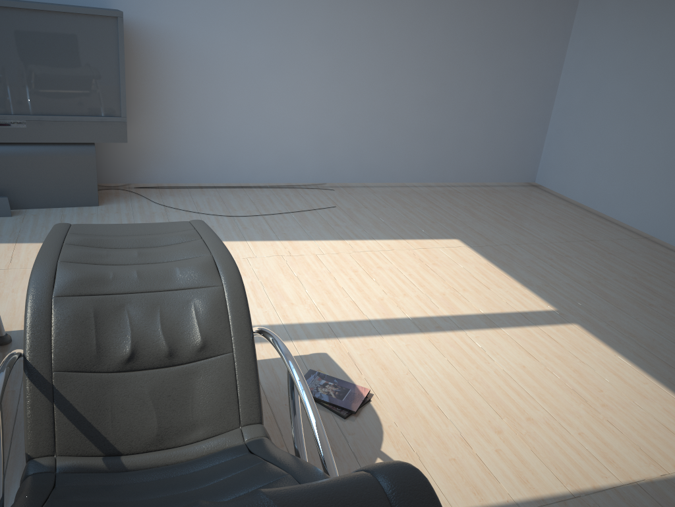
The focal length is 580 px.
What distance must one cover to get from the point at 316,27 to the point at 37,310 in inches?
157

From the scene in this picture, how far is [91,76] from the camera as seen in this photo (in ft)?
14.1

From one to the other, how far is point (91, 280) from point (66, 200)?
111 inches

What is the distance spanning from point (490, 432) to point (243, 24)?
3865 millimetres

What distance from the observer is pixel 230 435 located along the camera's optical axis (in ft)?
6.02

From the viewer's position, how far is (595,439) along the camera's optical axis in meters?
2.58

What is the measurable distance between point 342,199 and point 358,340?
8.23 feet

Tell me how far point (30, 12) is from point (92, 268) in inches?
111

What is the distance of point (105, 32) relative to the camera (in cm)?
421

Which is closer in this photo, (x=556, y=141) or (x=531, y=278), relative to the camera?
(x=531, y=278)

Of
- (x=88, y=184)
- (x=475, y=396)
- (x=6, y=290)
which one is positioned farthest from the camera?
(x=88, y=184)

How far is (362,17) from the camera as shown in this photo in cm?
523

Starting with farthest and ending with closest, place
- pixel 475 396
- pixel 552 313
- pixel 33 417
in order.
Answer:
pixel 552 313, pixel 475 396, pixel 33 417

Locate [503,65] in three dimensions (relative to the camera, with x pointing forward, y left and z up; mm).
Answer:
(5936, -1683, 1904)

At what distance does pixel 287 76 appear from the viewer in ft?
17.1

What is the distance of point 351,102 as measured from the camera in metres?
5.52

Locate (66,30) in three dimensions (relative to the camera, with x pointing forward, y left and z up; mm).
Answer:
(4106, 1905, 1563)

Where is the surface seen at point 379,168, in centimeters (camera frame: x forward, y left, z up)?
(590, -42, 86)

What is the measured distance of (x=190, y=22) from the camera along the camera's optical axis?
4755 mm

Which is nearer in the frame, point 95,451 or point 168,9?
point 95,451

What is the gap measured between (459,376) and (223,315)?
1410 millimetres

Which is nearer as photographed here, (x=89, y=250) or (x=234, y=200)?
(x=89, y=250)

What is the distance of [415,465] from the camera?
2.31 metres
